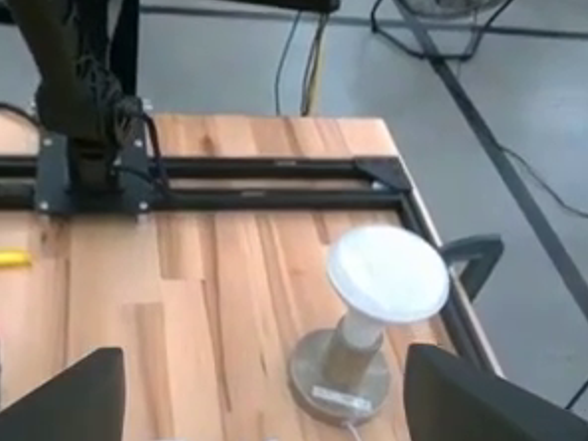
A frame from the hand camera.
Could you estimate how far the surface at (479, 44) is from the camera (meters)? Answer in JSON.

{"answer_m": 3.09}

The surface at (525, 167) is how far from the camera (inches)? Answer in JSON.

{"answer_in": 97}

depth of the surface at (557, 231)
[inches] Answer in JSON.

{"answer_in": 88}

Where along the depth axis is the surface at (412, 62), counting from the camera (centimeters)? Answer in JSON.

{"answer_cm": 287}

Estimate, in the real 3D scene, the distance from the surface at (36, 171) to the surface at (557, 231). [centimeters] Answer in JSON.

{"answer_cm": 192}

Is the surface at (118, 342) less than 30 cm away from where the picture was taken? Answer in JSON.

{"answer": false}

